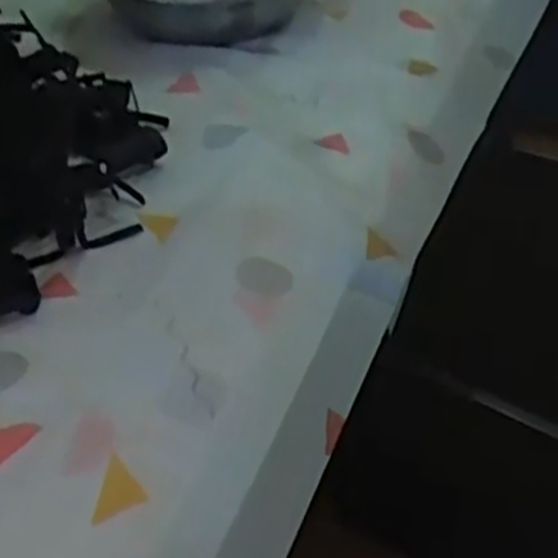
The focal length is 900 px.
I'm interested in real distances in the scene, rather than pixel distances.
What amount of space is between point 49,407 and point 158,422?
0.056m

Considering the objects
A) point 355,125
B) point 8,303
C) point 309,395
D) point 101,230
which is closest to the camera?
point 309,395

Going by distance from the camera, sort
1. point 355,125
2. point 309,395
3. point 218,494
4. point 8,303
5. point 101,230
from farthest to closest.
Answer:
point 355,125
point 101,230
point 8,303
point 309,395
point 218,494

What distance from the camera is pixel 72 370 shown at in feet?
1.485

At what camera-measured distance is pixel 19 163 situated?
56.3cm

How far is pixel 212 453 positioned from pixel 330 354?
3.49 inches

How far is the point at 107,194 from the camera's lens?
56.5 cm

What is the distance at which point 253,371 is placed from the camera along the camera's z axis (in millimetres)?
450

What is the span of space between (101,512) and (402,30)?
50.6 cm

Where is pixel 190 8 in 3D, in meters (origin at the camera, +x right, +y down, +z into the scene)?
(-0.066, -0.202, 0.676)

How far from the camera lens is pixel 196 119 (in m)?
0.623

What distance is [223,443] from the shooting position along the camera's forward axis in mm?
416

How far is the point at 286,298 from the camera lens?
0.490m

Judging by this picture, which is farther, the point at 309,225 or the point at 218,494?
the point at 309,225

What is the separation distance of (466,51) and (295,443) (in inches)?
17.30

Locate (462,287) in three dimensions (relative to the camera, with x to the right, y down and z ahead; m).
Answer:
(0.219, 0.011, 1.075)

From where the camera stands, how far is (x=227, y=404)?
0.433 m

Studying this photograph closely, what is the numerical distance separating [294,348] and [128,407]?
0.091m

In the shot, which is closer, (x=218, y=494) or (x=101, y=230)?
(x=218, y=494)

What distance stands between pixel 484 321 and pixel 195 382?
28.26 inches

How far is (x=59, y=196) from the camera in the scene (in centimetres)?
55.4

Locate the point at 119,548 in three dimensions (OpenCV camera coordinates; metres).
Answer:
(-0.066, 0.112, 0.370)

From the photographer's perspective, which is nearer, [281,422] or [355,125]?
[281,422]
